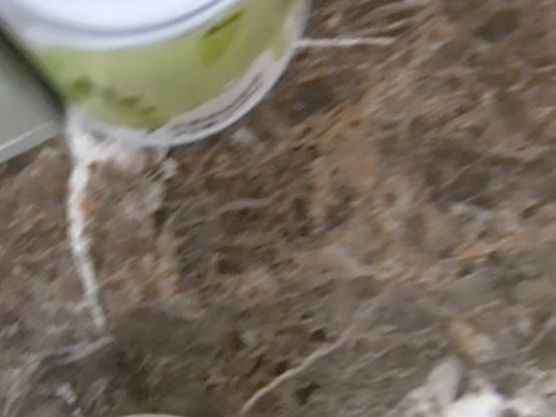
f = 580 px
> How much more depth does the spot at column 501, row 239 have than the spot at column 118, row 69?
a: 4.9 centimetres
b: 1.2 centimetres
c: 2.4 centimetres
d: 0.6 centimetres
a
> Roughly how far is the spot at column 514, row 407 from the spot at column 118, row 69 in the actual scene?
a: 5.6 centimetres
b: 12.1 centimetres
b
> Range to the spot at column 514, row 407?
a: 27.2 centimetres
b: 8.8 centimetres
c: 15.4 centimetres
c
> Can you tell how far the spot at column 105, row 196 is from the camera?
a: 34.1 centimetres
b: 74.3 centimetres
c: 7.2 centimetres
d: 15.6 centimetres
d
